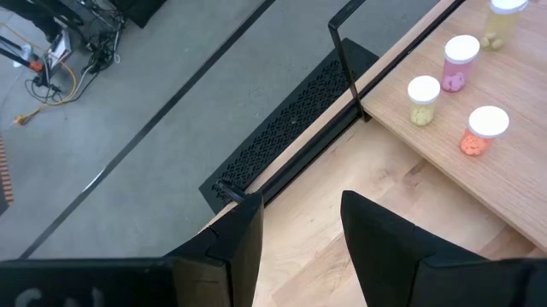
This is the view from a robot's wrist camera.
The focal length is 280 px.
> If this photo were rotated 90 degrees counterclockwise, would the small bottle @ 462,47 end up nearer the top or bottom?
top
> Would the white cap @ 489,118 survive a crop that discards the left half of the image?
yes
